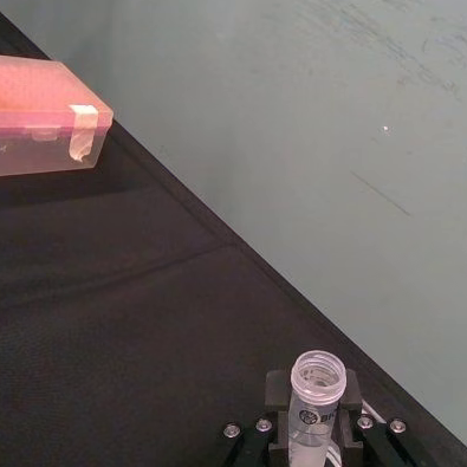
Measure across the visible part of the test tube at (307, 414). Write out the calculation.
Actual size ≈ 1.4 cm
Edge pixels: (289, 414), (335, 416)
Apparent size = √((335 - 289)² + (416 - 414)²) = 46 px
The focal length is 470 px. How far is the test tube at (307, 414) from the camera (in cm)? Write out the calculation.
Distance from the camera = focal length · actual size / apparent size = 470 · 1.4 / 46 = 14.3 cm
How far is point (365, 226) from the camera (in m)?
0.725
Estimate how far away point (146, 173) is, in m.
0.418
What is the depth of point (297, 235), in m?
0.798
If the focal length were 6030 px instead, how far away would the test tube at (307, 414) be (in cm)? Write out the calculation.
Distance from the camera = focal length · actual size / apparent size = 6030 · 1.4 / 46 = 183.5 cm
